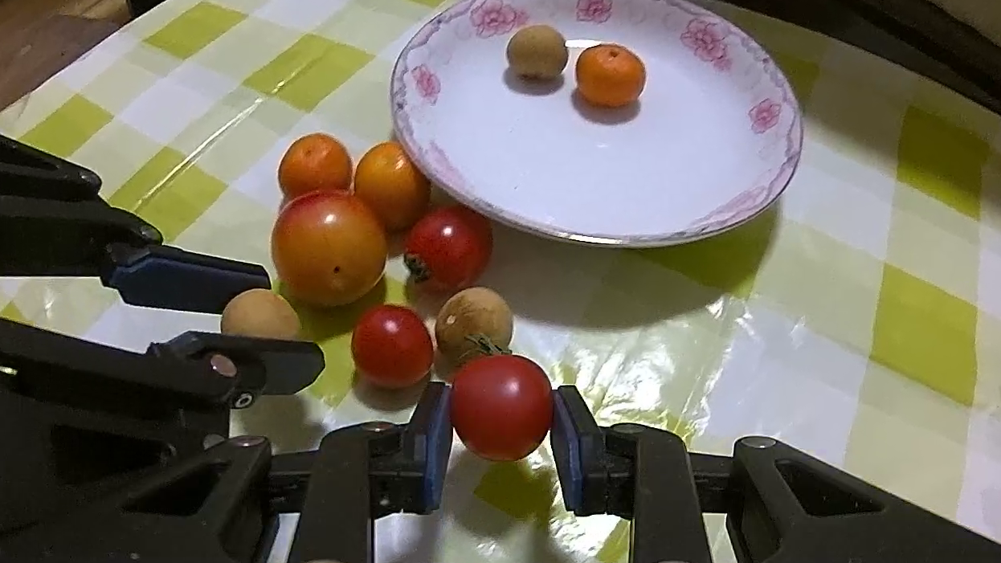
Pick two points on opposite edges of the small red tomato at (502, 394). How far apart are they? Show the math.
Actual size ≈ 2.5 cm
Endpoints: (502, 355), (502, 460)
Size in the image = 460 - 355 = 105 px
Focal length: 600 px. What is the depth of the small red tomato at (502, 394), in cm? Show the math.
Distance = focal length · actual size / size in the image = 600 · 2.5 / 105 = 14.3 cm
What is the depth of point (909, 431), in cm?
18.3
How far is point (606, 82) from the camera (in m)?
0.27
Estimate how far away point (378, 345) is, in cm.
19.1
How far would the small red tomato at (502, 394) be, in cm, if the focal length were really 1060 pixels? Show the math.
Distance = focal length · actual size / size in the image = 1060 · 2.5 / 105 = 25.2 cm
